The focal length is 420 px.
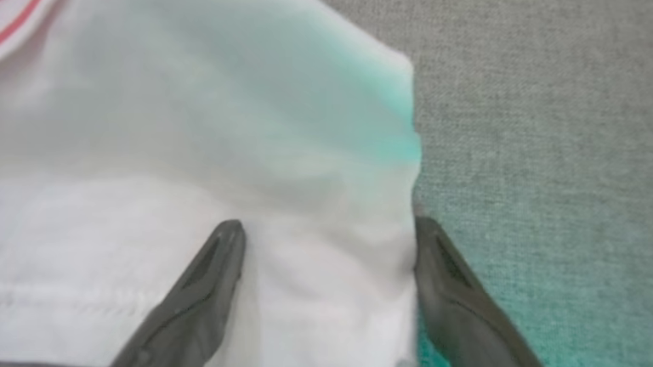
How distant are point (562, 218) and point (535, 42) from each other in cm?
5.4

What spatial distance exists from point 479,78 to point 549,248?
50 mm

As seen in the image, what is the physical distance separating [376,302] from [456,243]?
0.077 feet

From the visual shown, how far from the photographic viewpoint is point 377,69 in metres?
0.087

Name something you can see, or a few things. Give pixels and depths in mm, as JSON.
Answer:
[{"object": "white sleeve", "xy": [141, 198], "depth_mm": 104}]

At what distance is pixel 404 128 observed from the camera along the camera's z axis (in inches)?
3.65

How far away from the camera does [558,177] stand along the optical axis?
10.4 centimetres

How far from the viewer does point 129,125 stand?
0.100m

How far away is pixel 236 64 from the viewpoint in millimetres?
90

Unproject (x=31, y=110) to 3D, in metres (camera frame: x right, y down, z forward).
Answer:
(-0.071, -0.018, 0.100)

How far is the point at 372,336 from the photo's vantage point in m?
0.089

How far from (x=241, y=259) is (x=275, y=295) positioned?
0.038 feet

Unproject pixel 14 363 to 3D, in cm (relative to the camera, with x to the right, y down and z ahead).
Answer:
(-7.2, 4.1, 9.2)

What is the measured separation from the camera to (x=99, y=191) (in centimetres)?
10.5

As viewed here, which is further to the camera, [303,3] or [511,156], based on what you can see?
[511,156]

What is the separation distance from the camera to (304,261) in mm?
98
